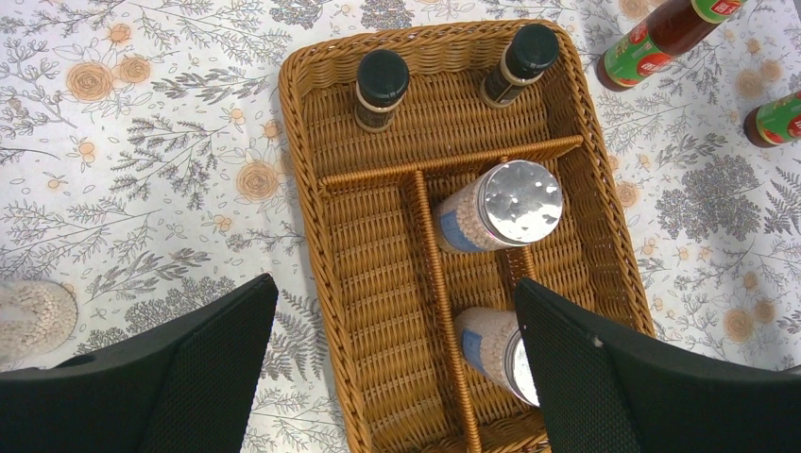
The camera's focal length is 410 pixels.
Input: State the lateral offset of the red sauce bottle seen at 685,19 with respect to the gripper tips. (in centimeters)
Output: Right by 25.7 centimeters
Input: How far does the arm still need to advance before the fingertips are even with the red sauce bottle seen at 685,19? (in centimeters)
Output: 29.9 centimeters
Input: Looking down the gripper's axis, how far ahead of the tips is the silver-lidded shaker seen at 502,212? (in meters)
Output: 0.099 meters
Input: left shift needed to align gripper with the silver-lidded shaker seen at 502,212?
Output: No
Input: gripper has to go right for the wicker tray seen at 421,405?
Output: Yes
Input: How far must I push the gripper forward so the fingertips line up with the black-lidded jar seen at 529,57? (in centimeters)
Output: 24.2 centimeters
